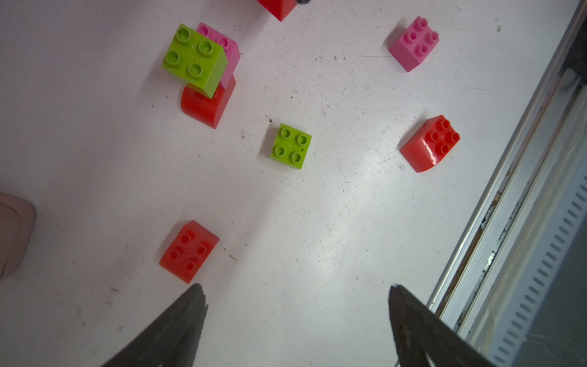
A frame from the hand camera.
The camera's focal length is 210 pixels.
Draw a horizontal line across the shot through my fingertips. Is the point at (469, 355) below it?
yes
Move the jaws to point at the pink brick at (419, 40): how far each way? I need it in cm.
right: 12.3, then up: 11.3
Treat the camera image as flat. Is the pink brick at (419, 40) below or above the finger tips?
above
